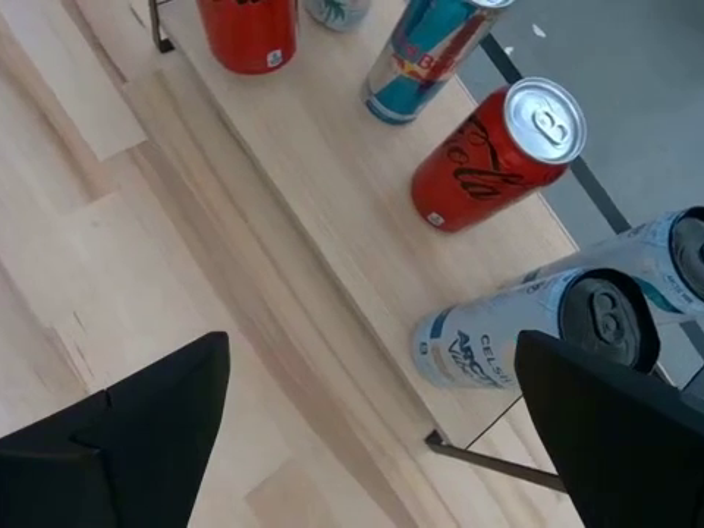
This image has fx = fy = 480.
If something struck the red can seen at x=505, y=154 on its left as seen in the photo, would the red can seen at x=505, y=154 move toward the middle or the edge of the frame?
=> the edge
If the white can seen at x=583, y=305 is handed over to where the blue can seen at x=443, y=27 sits, which way does it travel in the image, left or right?
=> left
In image terms, which way, left or right, should the gripper shift to go from the blue can seen at x=443, y=27 over to the white can seen at x=583, y=305?
=> right
